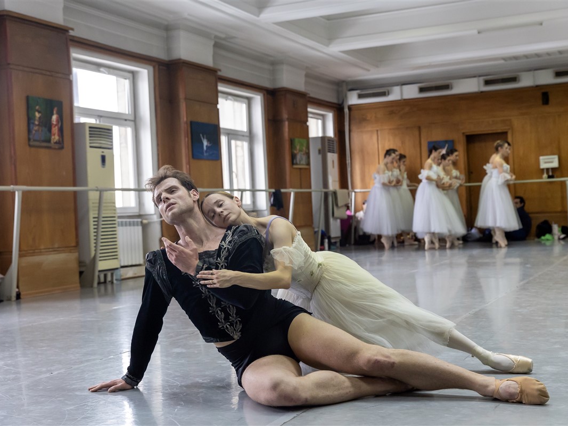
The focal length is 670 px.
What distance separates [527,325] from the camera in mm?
3572

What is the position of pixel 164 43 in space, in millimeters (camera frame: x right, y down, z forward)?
(-1572, -2236, 8830)

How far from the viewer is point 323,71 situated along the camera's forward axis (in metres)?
12.5

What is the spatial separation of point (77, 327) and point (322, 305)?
231 centimetres

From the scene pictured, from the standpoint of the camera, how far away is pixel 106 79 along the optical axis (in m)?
8.16

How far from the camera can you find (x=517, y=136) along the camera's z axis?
1261 cm

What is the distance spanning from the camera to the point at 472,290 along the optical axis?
16.8 feet

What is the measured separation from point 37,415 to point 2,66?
4903 millimetres

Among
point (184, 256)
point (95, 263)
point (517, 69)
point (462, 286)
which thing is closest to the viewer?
point (184, 256)

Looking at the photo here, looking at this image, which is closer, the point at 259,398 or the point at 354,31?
the point at 259,398

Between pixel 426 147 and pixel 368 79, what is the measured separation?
1825 mm

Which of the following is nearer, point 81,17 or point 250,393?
point 250,393

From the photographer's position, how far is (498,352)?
292 centimetres

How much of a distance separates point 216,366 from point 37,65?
470 centimetres

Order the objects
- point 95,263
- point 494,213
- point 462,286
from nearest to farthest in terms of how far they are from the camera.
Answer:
1. point 462,286
2. point 95,263
3. point 494,213

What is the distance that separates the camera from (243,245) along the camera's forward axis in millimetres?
2305

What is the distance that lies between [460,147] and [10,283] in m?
9.32

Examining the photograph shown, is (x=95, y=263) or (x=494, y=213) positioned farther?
(x=494, y=213)

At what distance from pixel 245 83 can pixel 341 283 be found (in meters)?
8.42

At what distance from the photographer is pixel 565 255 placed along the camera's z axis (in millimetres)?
7840

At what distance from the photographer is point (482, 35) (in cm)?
1128

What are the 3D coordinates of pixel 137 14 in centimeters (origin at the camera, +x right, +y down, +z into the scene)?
(-176, -239, 807)

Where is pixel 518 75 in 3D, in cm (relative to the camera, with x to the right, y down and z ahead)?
(439, -258, 1246)
